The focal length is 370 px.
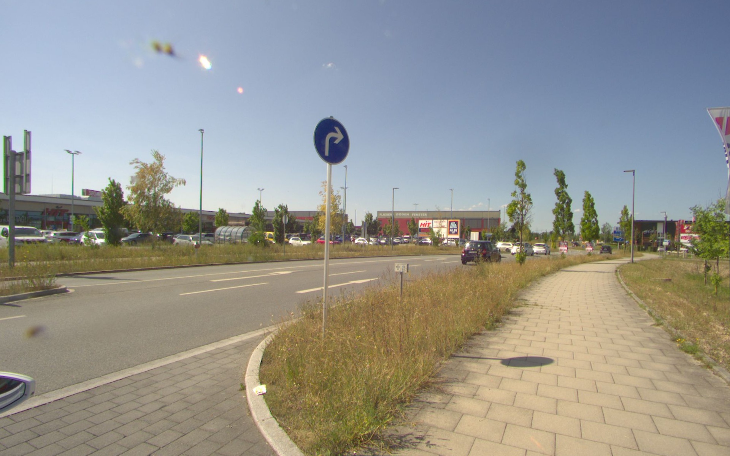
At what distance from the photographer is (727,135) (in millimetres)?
13715

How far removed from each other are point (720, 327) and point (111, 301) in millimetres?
11583

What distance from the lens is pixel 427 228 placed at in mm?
62852

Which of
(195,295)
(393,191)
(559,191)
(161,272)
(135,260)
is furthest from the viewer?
(393,191)

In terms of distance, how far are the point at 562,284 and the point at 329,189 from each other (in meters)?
28.6

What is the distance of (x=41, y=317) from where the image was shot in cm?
640

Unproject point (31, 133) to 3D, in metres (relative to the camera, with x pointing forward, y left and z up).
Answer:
(12.89, 11.53, 3.36)

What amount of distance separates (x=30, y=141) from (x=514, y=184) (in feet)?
68.3

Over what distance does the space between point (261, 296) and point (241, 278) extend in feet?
12.6

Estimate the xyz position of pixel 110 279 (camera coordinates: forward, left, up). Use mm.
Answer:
(11887, 8117, -1360)

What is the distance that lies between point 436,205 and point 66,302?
168ft

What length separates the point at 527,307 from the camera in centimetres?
826

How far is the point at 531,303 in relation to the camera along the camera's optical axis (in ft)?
29.2

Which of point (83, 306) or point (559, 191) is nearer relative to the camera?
point (83, 306)

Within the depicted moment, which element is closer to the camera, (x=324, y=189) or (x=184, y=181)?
(x=184, y=181)

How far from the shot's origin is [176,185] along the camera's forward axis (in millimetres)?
24699

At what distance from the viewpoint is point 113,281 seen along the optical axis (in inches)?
445

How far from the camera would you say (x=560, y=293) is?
10711mm

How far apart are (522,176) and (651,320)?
14010mm

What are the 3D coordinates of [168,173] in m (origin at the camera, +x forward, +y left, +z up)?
(24.18, 12.78, 3.80)

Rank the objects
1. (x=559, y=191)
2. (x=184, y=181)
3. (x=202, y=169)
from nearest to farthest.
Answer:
(x=184, y=181) < (x=559, y=191) < (x=202, y=169)

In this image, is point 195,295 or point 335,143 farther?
point 195,295

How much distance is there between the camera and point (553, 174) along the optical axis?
30188 mm
